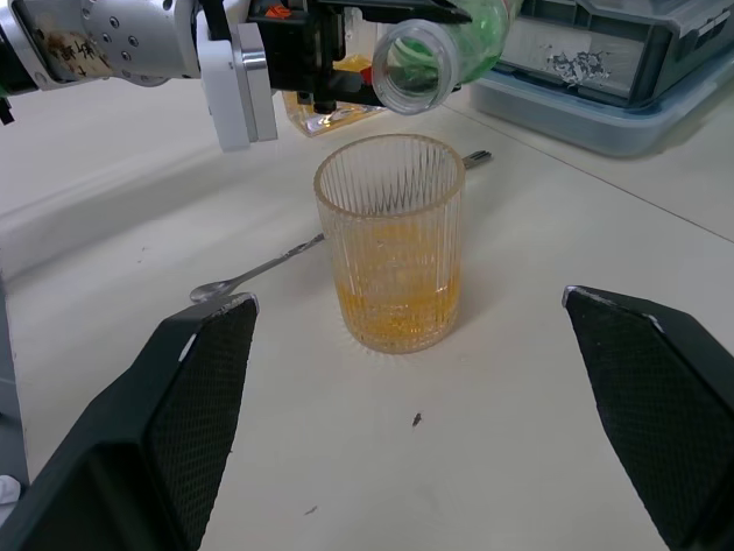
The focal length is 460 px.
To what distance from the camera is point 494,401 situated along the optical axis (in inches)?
8.71

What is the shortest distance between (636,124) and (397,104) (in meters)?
0.198

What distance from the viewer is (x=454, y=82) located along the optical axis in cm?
22.6

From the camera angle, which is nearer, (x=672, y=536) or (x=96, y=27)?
(x=672, y=536)

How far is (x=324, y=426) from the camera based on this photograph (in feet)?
0.722

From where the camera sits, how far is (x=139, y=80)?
0.866 feet

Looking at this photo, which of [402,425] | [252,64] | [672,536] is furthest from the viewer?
[402,425]

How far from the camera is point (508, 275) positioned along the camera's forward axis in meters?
0.277

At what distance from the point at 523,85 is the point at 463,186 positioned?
23.8 centimetres

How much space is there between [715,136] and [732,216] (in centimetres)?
10.1

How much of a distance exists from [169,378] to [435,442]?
0.556ft

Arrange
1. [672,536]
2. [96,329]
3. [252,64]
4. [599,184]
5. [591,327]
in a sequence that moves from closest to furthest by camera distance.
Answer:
[672,536] < [591,327] < [252,64] < [96,329] < [599,184]

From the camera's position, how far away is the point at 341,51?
0.251 metres

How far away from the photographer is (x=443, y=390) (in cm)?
22.9

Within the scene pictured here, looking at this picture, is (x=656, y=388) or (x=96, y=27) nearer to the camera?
(x=656, y=388)

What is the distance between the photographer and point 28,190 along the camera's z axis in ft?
1.293

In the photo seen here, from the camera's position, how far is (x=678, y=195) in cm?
31.2

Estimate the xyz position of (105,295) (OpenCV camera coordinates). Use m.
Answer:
(-0.171, 0.013, 0.296)

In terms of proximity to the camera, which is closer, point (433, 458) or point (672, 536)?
point (672, 536)

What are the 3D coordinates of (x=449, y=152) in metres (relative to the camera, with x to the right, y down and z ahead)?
(0.038, -0.057, 0.210)

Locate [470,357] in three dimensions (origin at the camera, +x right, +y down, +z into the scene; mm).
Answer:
(54, 43, 241)

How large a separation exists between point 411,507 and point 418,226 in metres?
0.117

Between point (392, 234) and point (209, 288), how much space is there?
153 mm
